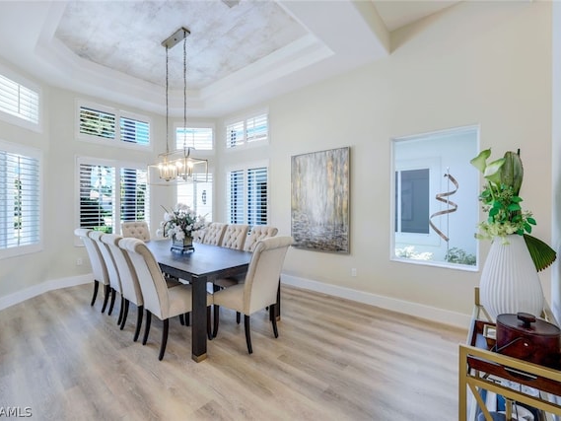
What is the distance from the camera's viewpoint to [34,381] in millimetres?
2165

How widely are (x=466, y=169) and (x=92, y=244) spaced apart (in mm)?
5501

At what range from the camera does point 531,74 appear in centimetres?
278

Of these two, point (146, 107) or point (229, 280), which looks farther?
point (146, 107)

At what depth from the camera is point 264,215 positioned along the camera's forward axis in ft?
17.5

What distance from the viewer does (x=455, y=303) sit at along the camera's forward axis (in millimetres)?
3244

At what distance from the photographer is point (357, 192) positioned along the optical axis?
4.06 metres

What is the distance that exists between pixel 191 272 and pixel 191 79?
4.15 m

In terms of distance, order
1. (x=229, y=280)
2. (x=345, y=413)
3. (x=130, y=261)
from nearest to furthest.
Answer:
(x=345, y=413), (x=130, y=261), (x=229, y=280)

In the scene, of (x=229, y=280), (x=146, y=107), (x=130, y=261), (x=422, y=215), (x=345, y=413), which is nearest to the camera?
(x=345, y=413)

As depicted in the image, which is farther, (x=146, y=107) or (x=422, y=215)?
(x=146, y=107)

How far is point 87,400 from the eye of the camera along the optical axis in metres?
1.96

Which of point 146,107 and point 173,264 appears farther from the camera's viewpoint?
point 146,107

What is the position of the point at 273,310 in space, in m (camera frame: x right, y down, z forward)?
(-0.08, 1.11, 3.04)

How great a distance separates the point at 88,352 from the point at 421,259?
13.0ft

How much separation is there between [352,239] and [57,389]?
3.60 m

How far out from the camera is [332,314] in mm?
3546

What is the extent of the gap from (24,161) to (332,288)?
5.11m

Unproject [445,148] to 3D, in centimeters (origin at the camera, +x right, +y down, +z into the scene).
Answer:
(282, -106, 470)

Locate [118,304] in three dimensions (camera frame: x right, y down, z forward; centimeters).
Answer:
(-235, 136, 393)

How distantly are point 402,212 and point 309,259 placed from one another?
1.75m

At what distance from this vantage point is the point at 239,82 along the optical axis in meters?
4.96

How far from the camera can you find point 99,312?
11.7 feet
